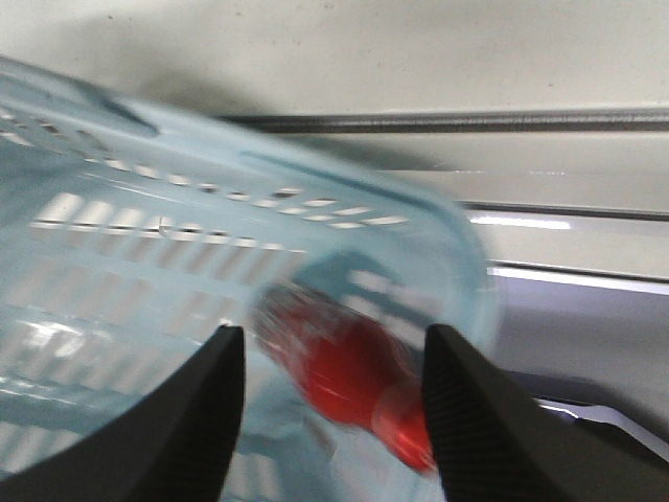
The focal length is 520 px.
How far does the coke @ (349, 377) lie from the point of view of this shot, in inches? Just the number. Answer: 8.6
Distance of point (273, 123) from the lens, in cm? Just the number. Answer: 24.6
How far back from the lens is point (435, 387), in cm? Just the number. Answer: 11.0
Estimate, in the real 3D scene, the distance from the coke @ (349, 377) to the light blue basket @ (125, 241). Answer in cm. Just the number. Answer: 19.4
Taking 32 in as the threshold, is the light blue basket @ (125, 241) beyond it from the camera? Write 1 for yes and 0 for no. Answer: 0
